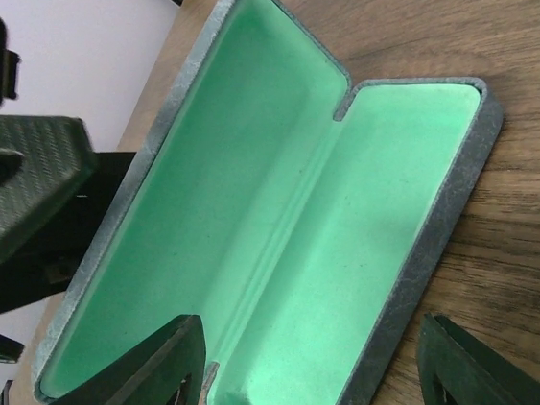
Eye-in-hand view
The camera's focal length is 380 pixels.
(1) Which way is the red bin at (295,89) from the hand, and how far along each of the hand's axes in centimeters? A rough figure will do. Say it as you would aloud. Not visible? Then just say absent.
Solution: absent
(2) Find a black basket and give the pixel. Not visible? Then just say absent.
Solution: absent
(3) Locate the open case with one point. Not visible? Then just say absent.
Solution: (288,193)
